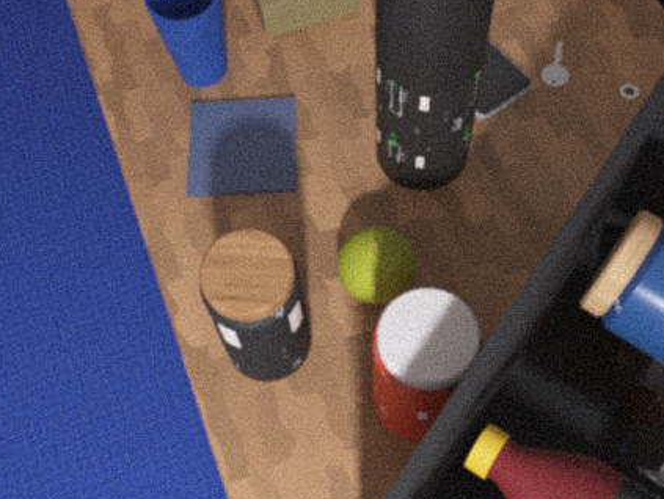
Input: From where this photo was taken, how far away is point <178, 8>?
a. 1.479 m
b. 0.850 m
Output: b
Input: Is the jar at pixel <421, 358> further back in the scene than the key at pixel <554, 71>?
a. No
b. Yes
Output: a
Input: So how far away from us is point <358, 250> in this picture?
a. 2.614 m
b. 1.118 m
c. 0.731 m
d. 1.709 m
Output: c
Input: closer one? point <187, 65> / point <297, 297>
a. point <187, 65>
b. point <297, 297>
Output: b
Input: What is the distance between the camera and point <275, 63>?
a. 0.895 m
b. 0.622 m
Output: a
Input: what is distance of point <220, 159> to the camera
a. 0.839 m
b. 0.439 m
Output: a
